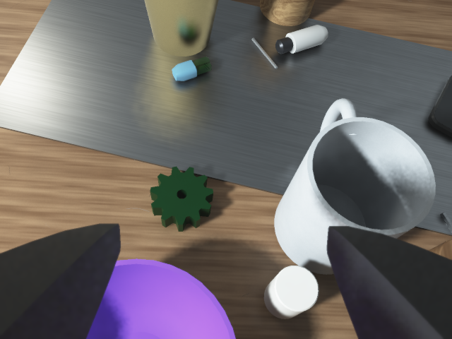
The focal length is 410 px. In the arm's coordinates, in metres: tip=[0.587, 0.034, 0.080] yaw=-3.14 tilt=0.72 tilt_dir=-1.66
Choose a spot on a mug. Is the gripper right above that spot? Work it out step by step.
Mug: pixel (354, 184)
Going straight down, the gripper lands at: (206, 300)
Gap right in the image: about 0.111 m
Gap up in the image: about 0.091 m
Image right, in the arm's axes = (cos(yaw), sin(yaw)) = (cos(-3.14), sin(-3.14)) = (-1.000, -0.002)
Image up, in the arm's axes = (-sin(yaw), cos(yaw)) = (0.002, -1.000)
Move = gap right * image right + gap up * image up = 0.111 * (-1.000, -0.002) + 0.091 * (0.002, -1.000) = (-0.111, -0.091) m
Target = tip + move = (0.587, 0.034) + (-0.111, -0.091) = (0.476, -0.057) m
Length of the move = sqrt((-0.111)^2 + (-0.091)^2) = 0.144 m
Lined up (within 0.02 m)? 0.144 >= 0.02, so no
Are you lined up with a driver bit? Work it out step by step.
Driver bit: pixel (264, 53)
Going straight down, the gripper lands at: (206, 300)
Gap right in the image: about 0.049 m
Gap up in the image: about 0.234 m
Image right, in the arm's axes = (cos(yaw), sin(yaw)) = (cos(-3.14), sin(-3.14)) = (-1.000, -0.002)
Image up, in the arm's axes = (-sin(yaw), cos(yaw)) = (0.002, -1.000)
Move = gap right * image right + gap up * image up = 0.049 * (-1.000, -0.002) + 0.234 * (0.002, -1.000) = (-0.049, -0.234) m
Target = tip + move = (0.587, 0.034) + (-0.049, -0.234) = (0.538, -0.200) m
Length of the move = sqrt((-0.049)^2 + (-0.234)^2) = 0.239 m
Lined up (within 0.02 m)? 0.239 >= 0.02, so no
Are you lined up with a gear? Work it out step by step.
Gear: pixel (179, 207)
Going straight down, the gripper lands at: (206, 300)
Gap right in the image: about -0.021 m
Gap up in the image: about 0.070 m
Image right, in the arm's axes = (cos(yaw), sin(yaw)) = (cos(-3.14), sin(-3.14)) = (-1.000, -0.002)
Image up, in the arm's axes = (-sin(yaw), cos(yaw)) = (0.002, -1.000)
Move = gap right * image right + gap up * image up = -0.021 * (-1.000, -0.002) + 0.070 * (0.002, -1.000) = (0.021, -0.070) m
Target = tip + move = (0.587, 0.034) + (0.021, -0.070) = (0.608, -0.036) m
Length of the move = sqrt(0.021^2 + (-0.070)^2) = 0.073 m
Lined up (within 0.02 m)? 0.073 >= 0.02, so no
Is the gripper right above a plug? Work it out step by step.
Plug: pixel (191, 68)
Going straight down, the gripper lands at: (206, 300)
Gap right in the image: about -0.019 m
Gap up in the image: about 0.201 m
Image right, in the arm's axes = (cos(yaw), sin(yaw)) = (cos(-3.14), sin(-3.14)) = (-1.000, -0.002)
Image up, in the arm's axes = (-sin(yaw), cos(yaw)) = (0.002, -1.000)
Move = gap right * image right + gap up * image up = -0.019 * (-1.000, -0.002) + 0.201 * (0.002, -1.000) = (0.019, -0.201) m
Target = tip + move = (0.587, 0.034) + (0.019, -0.201) = (0.606, -0.167) m
Length of the move = sqrt(0.019^2 + (-0.201)^2) = 0.202 m
Lined up (within 0.02 m)? 0.202 >= 0.02, so no
